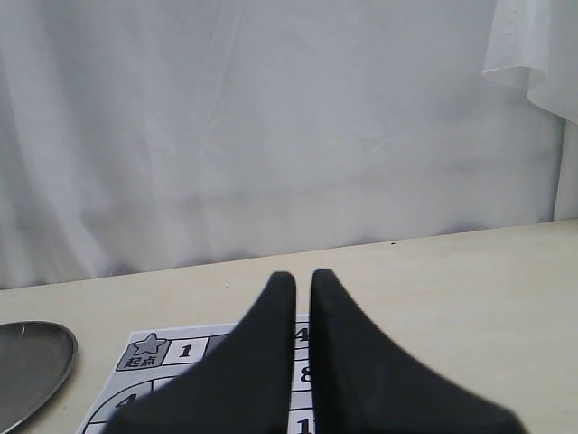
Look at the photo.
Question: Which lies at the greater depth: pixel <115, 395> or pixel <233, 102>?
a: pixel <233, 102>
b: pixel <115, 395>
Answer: a

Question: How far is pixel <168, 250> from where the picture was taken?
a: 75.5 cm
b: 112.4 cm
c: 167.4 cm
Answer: a

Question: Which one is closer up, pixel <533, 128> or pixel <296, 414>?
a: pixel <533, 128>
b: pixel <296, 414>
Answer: b

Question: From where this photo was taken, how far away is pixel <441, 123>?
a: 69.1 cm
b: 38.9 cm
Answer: a

